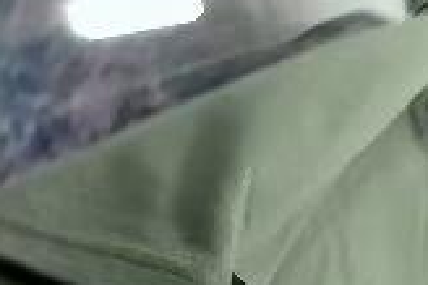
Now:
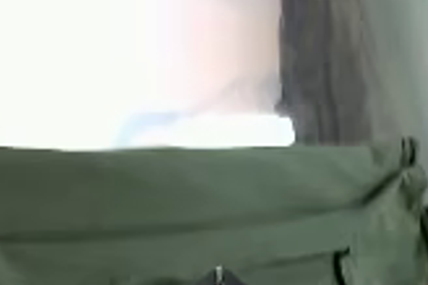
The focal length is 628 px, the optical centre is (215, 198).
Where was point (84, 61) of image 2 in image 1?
out of view
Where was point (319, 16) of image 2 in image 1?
out of view
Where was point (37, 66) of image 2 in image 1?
out of view
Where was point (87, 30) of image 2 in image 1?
out of view
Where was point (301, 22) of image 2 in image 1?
out of view
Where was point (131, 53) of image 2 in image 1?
out of view
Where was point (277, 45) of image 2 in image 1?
out of view
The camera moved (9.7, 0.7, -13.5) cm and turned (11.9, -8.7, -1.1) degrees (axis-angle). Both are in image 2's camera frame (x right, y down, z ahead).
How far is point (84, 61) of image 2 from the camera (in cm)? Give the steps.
Same point in image 1: out of view, so can't triangulate
Depth ≈ 43.4 cm
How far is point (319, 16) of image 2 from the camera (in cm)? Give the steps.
Same point in image 1: out of view, so can't triangulate
Depth ≈ 70.2 cm
